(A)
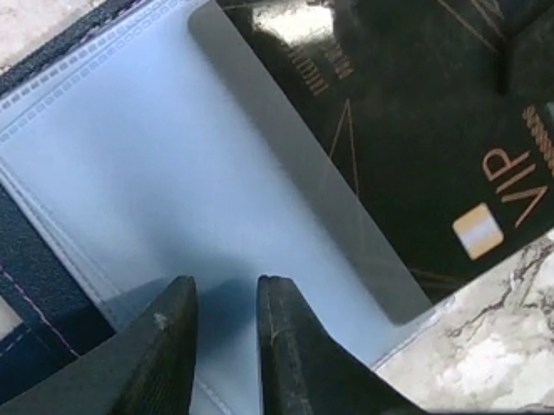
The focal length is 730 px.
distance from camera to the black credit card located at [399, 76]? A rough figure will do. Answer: 0.15 meters
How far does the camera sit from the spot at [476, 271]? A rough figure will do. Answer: 0.17 meters
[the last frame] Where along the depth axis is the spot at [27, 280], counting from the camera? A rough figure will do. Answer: 0.14 meters
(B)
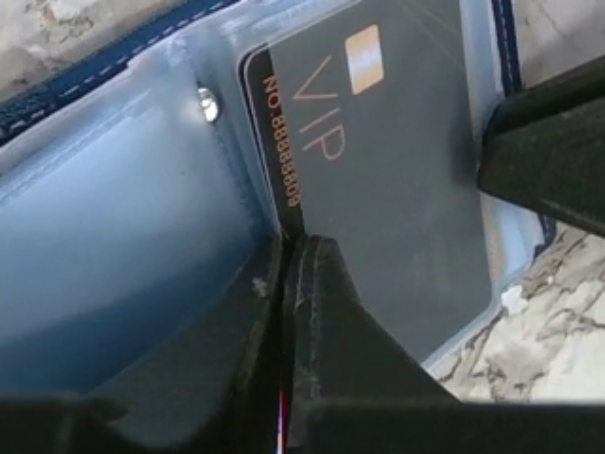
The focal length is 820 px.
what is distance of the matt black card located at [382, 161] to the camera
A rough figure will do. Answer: 0.16 meters
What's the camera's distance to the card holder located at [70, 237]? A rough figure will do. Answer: 0.13 meters
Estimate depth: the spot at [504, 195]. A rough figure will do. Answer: 0.17 meters
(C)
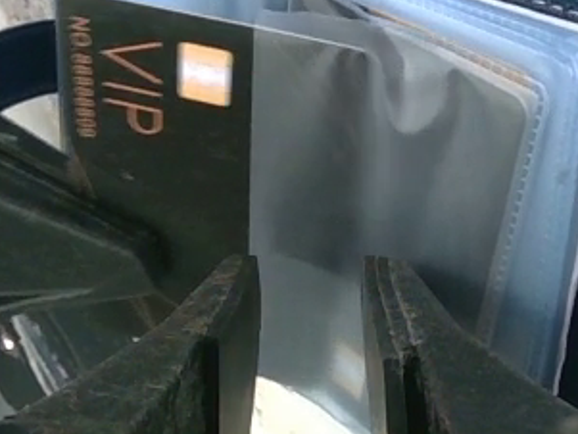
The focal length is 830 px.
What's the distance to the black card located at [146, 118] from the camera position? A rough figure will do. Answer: 0.15 meters
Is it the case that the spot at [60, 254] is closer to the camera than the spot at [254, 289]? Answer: no
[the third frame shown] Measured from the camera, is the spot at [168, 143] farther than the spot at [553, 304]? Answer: yes
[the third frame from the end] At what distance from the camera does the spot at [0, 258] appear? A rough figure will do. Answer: 0.14 meters
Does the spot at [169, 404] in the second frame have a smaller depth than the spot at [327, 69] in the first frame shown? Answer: yes
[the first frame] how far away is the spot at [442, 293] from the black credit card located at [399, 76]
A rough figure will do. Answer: 0.05 meters
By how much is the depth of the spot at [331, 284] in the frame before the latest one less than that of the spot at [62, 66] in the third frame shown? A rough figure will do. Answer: 0.03 meters
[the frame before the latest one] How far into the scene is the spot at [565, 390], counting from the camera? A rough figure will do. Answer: 0.24 meters
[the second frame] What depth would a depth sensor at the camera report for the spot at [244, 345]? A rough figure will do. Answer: 0.09 meters
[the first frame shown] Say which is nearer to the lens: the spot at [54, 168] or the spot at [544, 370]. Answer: the spot at [54, 168]
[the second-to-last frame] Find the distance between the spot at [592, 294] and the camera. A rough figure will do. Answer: 0.24 meters
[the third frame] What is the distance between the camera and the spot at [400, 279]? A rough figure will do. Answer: 0.13 meters
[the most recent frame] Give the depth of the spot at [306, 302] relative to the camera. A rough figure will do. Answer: 0.17 meters
